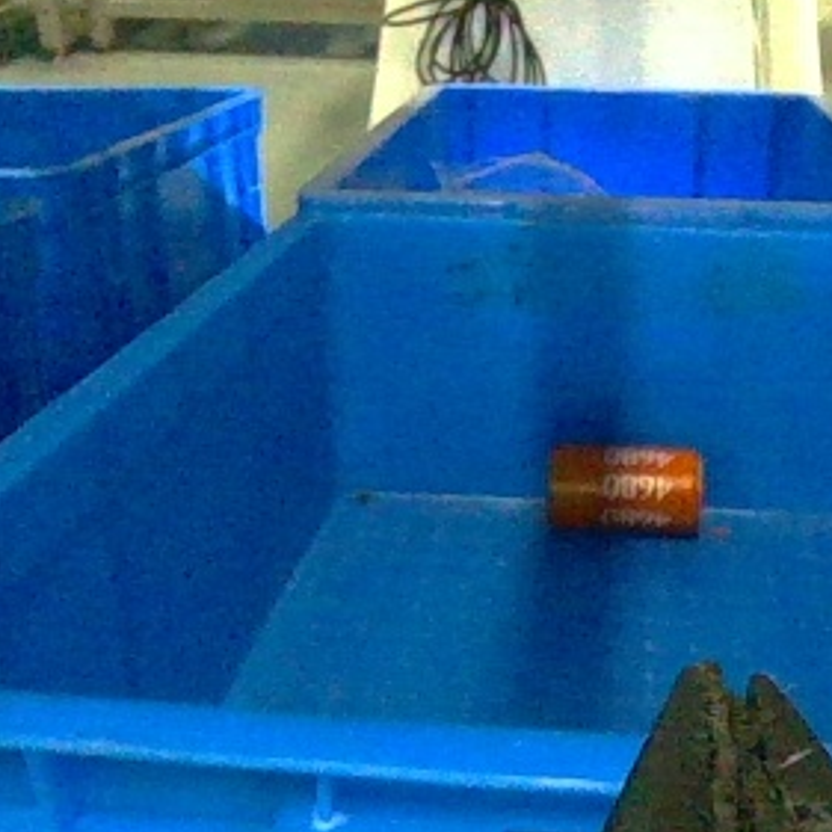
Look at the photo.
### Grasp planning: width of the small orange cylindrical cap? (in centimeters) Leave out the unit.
4.4

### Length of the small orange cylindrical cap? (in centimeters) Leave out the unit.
7.8

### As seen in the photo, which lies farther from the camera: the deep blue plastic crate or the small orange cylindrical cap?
small orange cylindrical cap

